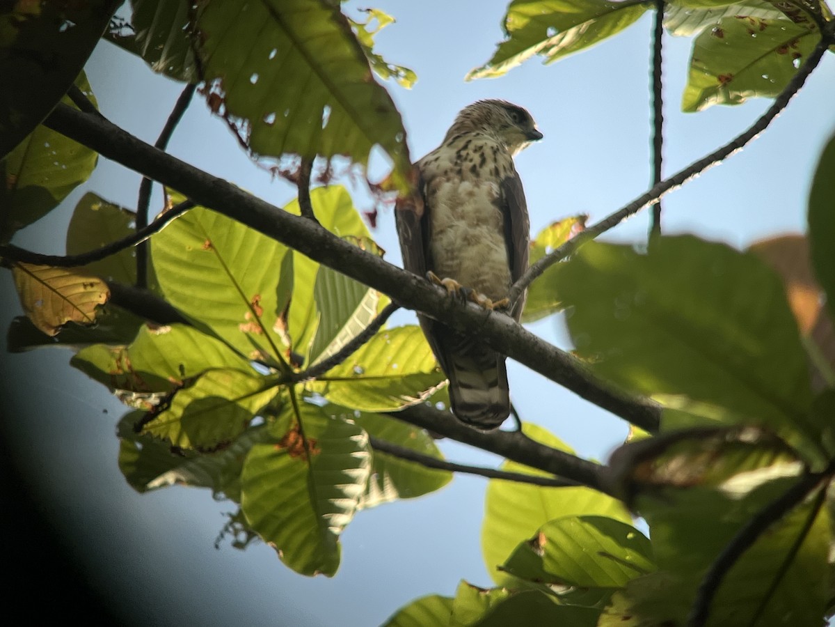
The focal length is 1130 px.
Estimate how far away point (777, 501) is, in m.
1.130
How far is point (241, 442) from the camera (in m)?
1.781
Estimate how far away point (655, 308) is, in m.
1.107
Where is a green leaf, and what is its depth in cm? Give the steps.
Location: (692, 331)
Endpoints: (567, 263), (810, 396)
Span in the image = √((810 − 567)² + (396 − 263)²) = 277 px
Actual span ≈ 27.1 cm
Distance from the camera = focal length × actual span / span in the image = 1130 × 27.1 / 277 = 110.6 cm
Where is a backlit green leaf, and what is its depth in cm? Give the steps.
Location: (307, 489)
Endpoints: (289, 566), (324, 414)
Span in the image = √((324 − 289)² + (566 − 414)²) = 156 px
Actual span ≈ 24.0 cm
Distance from the camera = focal length × actual span / span in the image = 1130 × 24.0 / 156 = 173.8 cm
